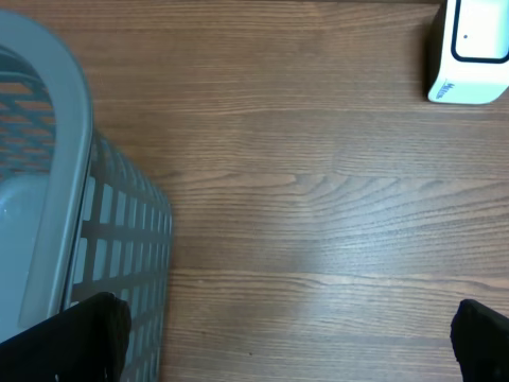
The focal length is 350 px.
Question: Tell me which way, left or right, the TCP should go for the grey plastic basket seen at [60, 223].
Answer: left

Question: How far should the end effector advance along its axis to be level with the grey plastic basket?
Answer: 6.0 centimetres

